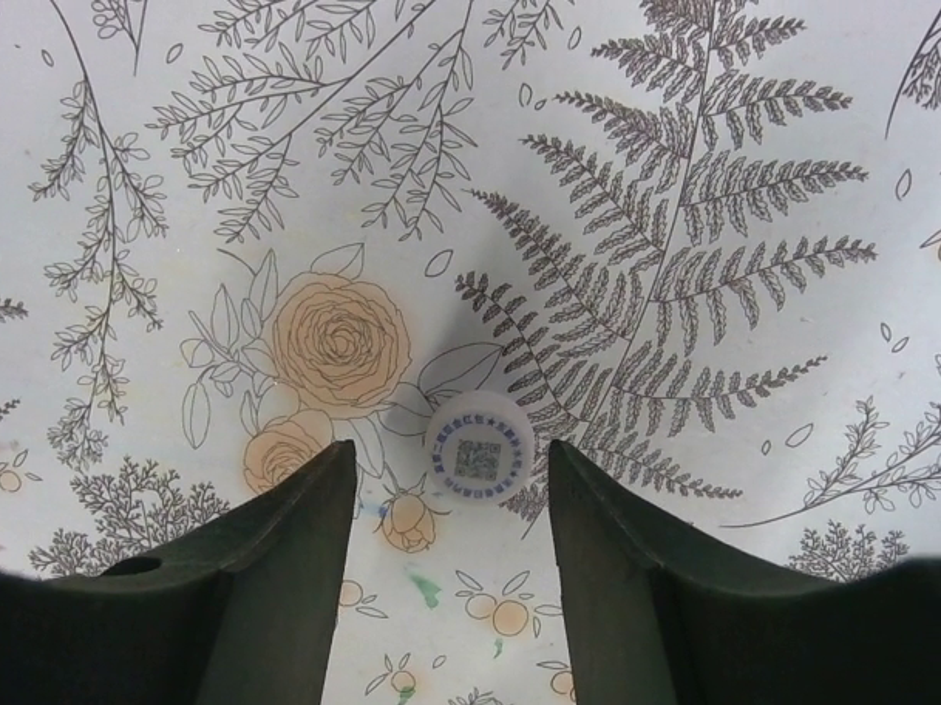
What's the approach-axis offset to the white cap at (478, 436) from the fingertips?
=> 1.7 cm
